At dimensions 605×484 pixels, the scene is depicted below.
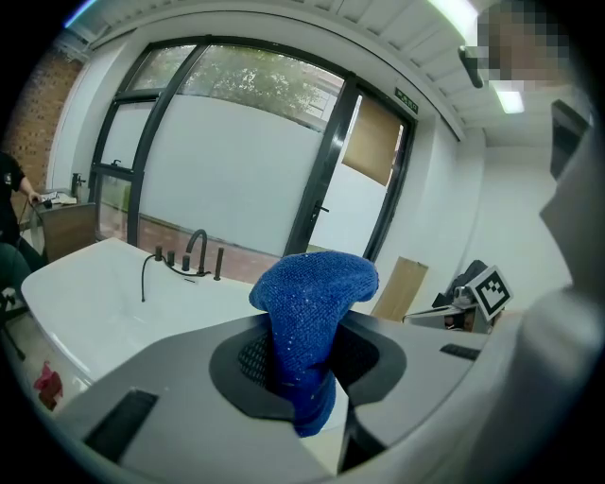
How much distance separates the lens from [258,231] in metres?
1.199

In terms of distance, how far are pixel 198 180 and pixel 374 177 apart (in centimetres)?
159.5

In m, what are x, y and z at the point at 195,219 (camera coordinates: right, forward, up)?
(-0.929, 1.046, 0.192)

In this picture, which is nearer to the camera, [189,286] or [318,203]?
[189,286]

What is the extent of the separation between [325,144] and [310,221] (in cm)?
68.9

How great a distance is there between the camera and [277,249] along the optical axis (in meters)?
1.283

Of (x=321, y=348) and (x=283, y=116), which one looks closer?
(x=321, y=348)

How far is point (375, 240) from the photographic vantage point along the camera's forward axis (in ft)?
4.748

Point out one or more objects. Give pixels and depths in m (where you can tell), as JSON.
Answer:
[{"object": "bathtub", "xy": [94, 298]}, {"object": "blue cloth", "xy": [308, 327], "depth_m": 0.069}]

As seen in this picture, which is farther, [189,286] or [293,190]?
[293,190]

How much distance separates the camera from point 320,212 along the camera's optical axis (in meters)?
1.255

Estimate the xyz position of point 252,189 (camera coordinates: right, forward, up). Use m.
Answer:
(-0.413, 1.088, 0.430)

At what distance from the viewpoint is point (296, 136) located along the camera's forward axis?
1028 mm

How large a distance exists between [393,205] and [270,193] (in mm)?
1252

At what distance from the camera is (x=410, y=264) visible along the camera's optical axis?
4.007 ft

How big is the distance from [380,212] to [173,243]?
6.787ft

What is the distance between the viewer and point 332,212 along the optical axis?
1.277m

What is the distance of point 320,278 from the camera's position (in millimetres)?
75
